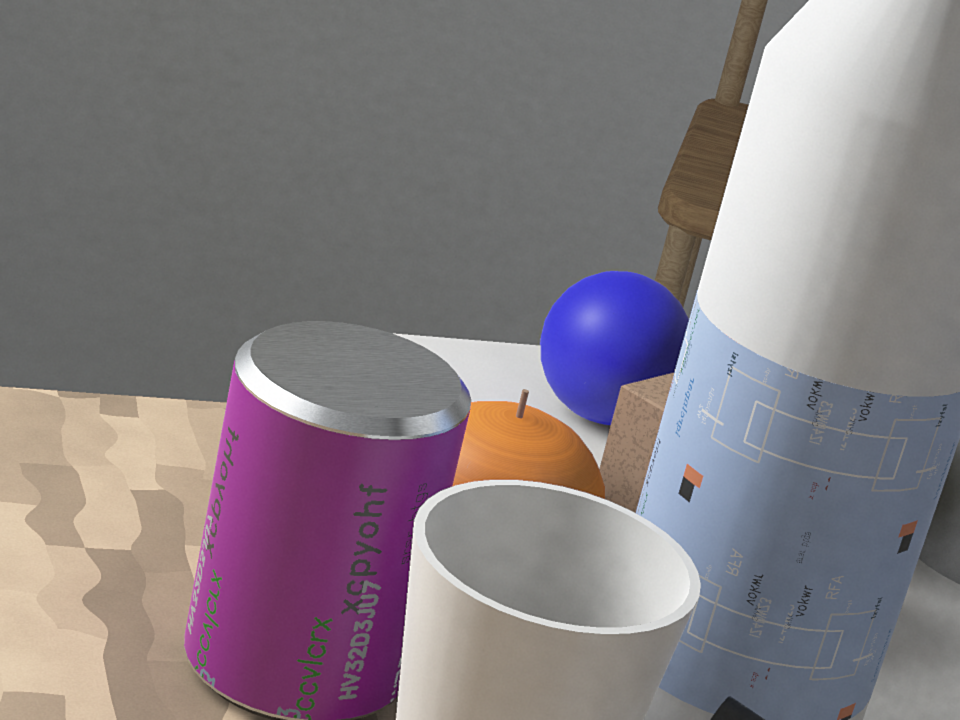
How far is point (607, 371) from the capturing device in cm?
86.7

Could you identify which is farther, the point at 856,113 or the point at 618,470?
the point at 618,470

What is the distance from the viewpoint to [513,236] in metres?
3.144

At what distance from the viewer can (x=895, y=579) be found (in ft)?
2.058

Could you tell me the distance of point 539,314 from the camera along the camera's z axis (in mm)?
2882

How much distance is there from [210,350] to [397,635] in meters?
1.924

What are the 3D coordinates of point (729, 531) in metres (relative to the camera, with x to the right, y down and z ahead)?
(0.074, 0.051, 0.614)

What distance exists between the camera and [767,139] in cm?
58.6

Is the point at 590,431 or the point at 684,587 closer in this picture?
the point at 684,587

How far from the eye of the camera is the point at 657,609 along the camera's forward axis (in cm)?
59.3

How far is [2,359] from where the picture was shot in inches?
94.72

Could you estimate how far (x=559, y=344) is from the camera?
0.877 m

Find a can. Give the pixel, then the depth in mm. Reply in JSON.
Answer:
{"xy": [319, 517], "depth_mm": 619}

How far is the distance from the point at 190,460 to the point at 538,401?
7.11 inches

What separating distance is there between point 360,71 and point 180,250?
1029 mm

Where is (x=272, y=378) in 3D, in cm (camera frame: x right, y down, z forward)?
(-6.2, 0.6, 61.9)

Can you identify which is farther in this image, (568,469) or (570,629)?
(568,469)

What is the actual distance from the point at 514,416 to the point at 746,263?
151 mm
